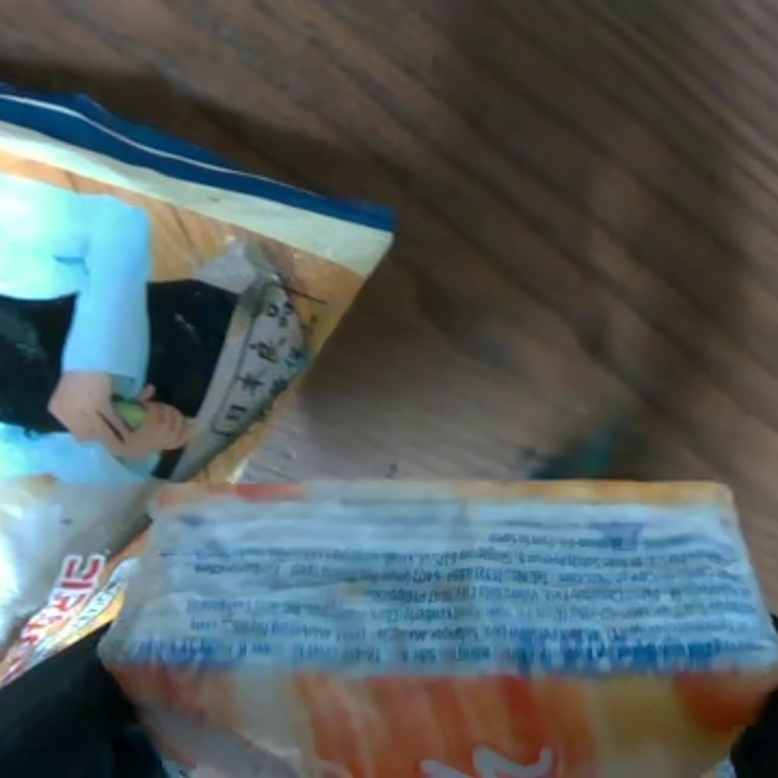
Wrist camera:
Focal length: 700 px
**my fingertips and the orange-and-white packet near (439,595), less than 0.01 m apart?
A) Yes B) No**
B

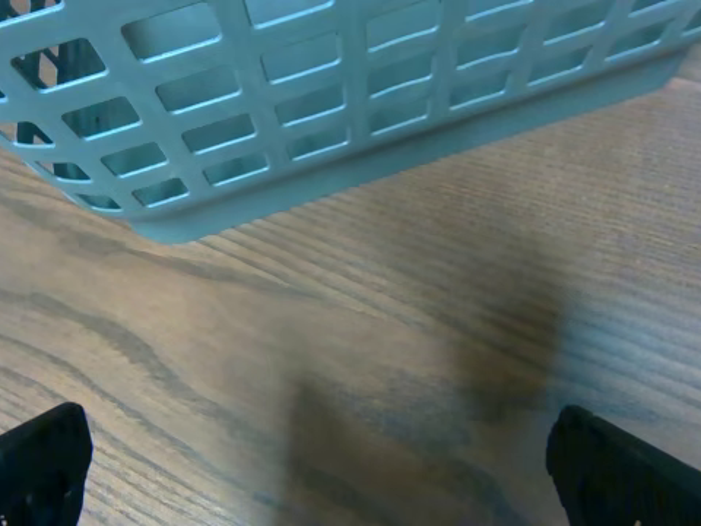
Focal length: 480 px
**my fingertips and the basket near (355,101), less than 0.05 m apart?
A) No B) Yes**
A

